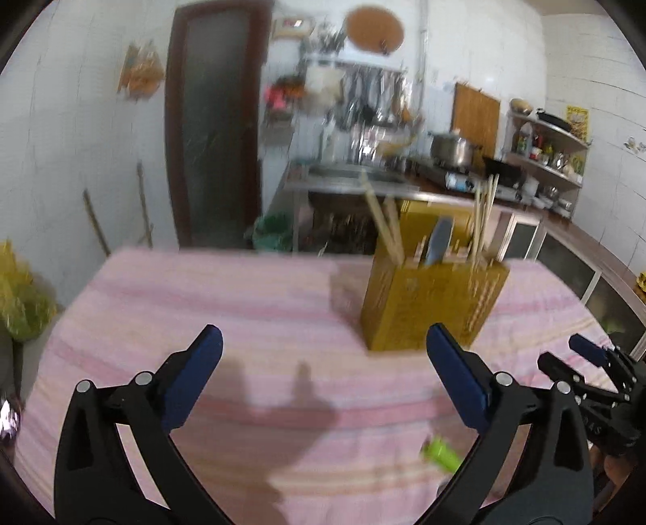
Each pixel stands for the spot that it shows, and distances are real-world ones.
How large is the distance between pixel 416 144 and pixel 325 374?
1.520m

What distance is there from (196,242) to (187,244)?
82mm

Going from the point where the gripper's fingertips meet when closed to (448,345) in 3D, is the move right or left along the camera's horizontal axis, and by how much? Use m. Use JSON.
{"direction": "right", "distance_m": 0.052}

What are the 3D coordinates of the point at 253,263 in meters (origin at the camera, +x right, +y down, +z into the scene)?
(-0.119, 0.011, 0.417)

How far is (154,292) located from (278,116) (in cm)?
114.4

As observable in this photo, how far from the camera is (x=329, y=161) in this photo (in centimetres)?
137.5

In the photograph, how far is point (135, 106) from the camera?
41.48 inches

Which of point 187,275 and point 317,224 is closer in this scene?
point 187,275

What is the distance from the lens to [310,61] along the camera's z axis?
1048mm

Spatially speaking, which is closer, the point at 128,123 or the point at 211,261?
the point at 211,261

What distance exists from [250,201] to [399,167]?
95.6 cm

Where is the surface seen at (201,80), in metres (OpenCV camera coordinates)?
(-0.734, -1.071, 1.093)

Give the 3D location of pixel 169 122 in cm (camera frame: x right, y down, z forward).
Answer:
(-97.1, -85.3, 119.1)

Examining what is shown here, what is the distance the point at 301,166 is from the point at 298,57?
0.690 m

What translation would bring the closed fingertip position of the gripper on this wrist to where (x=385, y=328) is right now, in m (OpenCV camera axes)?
(0.068, 0.042, 0.128)

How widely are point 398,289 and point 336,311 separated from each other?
0.420 feet

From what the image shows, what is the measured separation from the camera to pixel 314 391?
0.762ft

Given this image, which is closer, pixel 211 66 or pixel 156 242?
pixel 211 66

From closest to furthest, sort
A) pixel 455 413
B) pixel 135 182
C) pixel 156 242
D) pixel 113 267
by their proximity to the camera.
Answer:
pixel 455 413 < pixel 113 267 < pixel 135 182 < pixel 156 242

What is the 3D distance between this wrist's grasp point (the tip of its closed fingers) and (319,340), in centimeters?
17.6

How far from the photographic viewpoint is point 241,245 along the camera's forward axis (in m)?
1.699

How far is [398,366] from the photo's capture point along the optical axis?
26.4 centimetres

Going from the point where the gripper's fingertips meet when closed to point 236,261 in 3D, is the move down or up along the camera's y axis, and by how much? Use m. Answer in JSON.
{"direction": "up", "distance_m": 0.028}

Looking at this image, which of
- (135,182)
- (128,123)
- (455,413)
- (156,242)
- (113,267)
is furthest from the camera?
(156,242)

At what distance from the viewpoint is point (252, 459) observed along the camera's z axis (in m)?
0.160

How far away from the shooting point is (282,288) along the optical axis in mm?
371

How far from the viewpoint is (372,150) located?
1.364m
